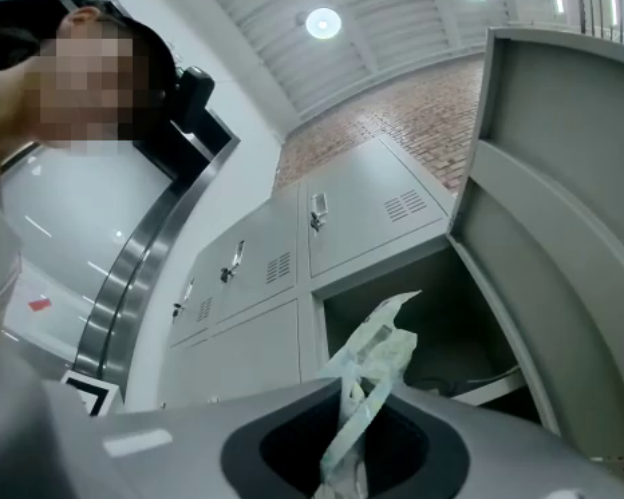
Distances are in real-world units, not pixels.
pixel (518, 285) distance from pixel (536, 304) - 2.8 cm
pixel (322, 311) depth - 33.1 cm
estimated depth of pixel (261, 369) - 30.2 cm
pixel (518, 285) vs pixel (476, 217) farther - pixel (476, 217)
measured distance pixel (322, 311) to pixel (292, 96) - 428.5 cm
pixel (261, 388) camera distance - 27.9 cm
